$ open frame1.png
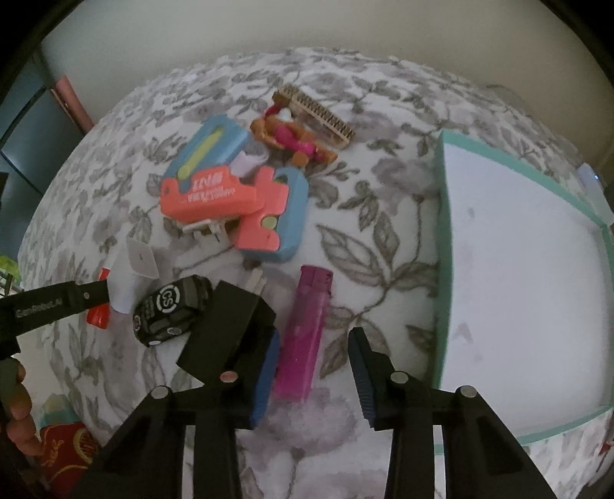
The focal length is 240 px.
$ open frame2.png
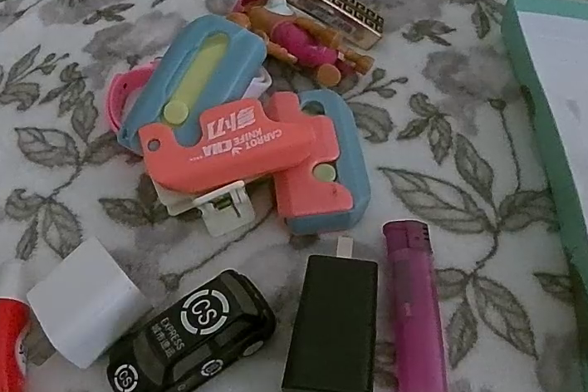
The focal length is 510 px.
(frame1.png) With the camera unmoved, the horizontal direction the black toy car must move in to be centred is right.
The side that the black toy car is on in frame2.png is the left.
